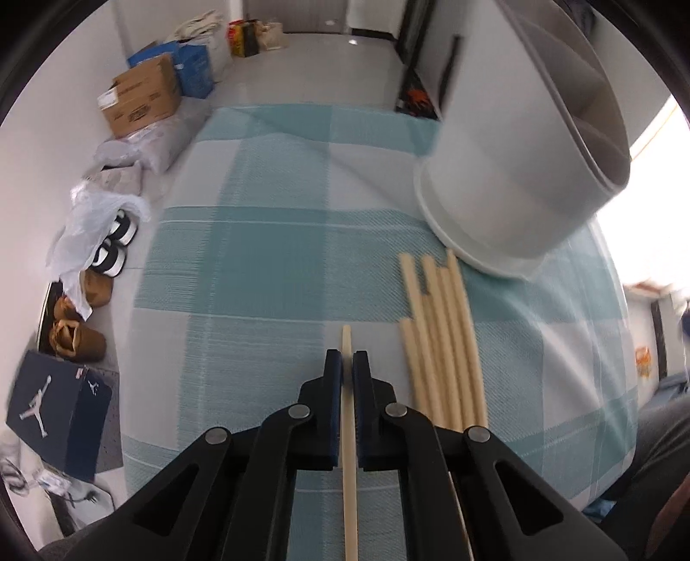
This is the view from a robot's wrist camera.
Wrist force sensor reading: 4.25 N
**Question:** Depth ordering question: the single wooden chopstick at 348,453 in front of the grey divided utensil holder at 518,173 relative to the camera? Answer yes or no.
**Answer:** No

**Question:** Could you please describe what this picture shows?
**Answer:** A black gripper holds a thin wooden stick above a cloth-covered table with more sticks and a pale divided container on it, while boxes and shoes sit on the floor beyond.

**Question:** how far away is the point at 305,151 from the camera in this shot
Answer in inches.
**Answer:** Around 7 in

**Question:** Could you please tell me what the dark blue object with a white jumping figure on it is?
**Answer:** It is a shoe box with a Jordan logo.

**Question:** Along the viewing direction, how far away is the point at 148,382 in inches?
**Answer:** Around 4 in

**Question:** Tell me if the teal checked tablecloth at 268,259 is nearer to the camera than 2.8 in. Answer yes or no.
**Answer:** No

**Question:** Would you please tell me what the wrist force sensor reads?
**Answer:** It reads 4.25 N.

